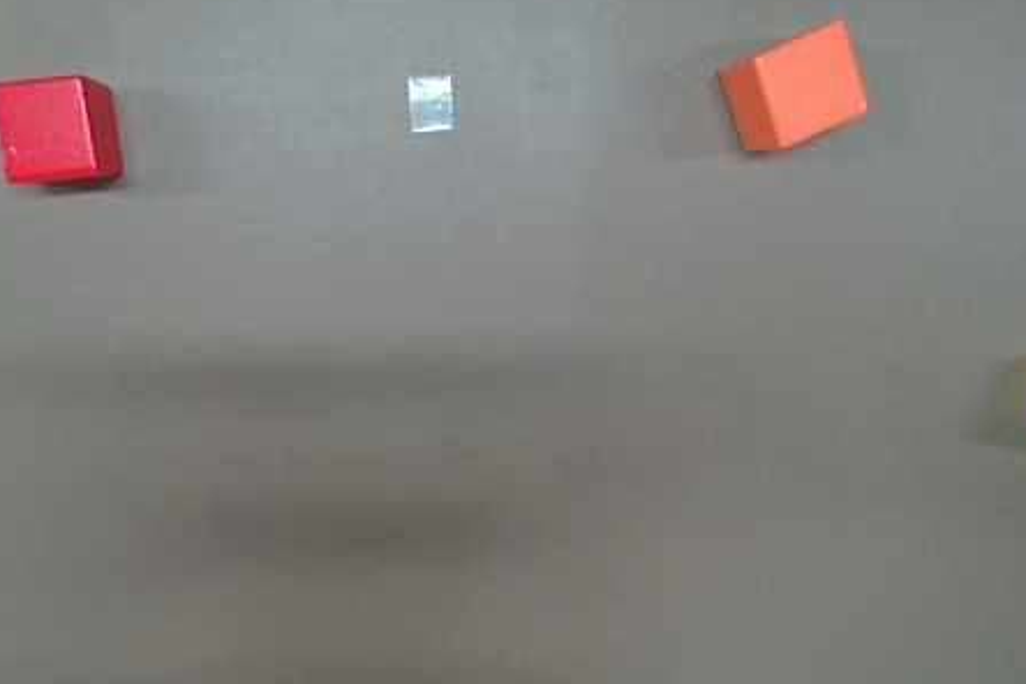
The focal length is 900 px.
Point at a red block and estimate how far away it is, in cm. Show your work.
Pixel: (54, 121)
Edges: (49, 76), (61, 182)
Span in pixels = √((61 − 49)² + (182 − 76)²) = 107 px
Actual span ≈ 5.2 cm
Depth = focal length × actual span / span in pixels = 900 × 5.2 / 107 = 43.7 cm
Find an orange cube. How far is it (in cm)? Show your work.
Pixel: (793, 91)
Edges: (777, 43), (815, 135)
Span in pixels = √((815 − 777)² + (135 − 43)²) = 100 px
Actual span ≈ 5.1 cm
Depth = focal length × actual span / span in pixels = 900 × 5.1 / 100 = 45.9 cm
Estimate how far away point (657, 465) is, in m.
0.56
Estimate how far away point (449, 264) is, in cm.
52.6
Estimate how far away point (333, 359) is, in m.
0.54
